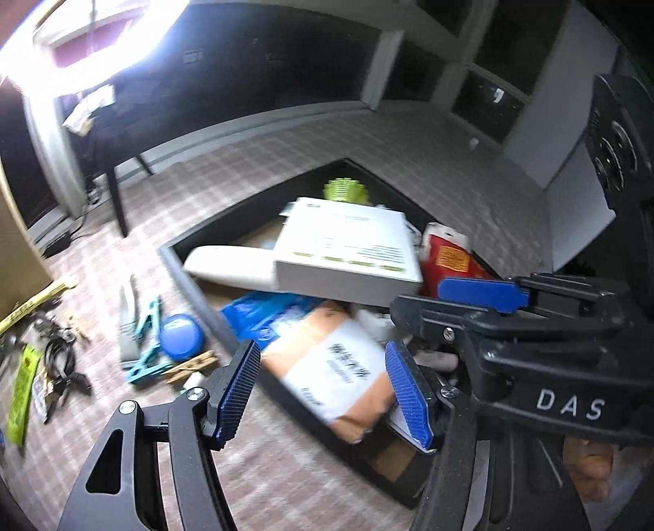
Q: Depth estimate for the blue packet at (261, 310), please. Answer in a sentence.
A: The distance between the lens and the blue packet at (261, 310) is 0.239 meters.
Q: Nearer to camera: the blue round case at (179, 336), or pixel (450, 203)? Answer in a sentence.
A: In the comparison between the blue round case at (179, 336) and pixel (450, 203), the closer to the camera is the blue round case at (179, 336).
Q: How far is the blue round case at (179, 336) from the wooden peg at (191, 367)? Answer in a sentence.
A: The distance of the blue round case at (179, 336) from the wooden peg at (191, 367) is about 0.035 meters.
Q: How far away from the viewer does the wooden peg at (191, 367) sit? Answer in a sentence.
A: The distance between the lens and the wooden peg at (191, 367) is 0.203 meters.
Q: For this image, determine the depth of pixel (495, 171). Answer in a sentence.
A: From the viewpoint of this photo, pixel (495, 171) is 0.738 meters away.
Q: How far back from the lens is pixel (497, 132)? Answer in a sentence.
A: The estimated depth of pixel (497, 132) from the camera is 0.878 meters.
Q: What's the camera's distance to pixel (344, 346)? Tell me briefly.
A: Along the camera's viewing axis, pixel (344, 346) is 0.206 meters out.
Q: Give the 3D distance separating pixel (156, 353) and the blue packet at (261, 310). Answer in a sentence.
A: Between pixel (156, 353) and the blue packet at (261, 310), the distance is 0.125 meters.
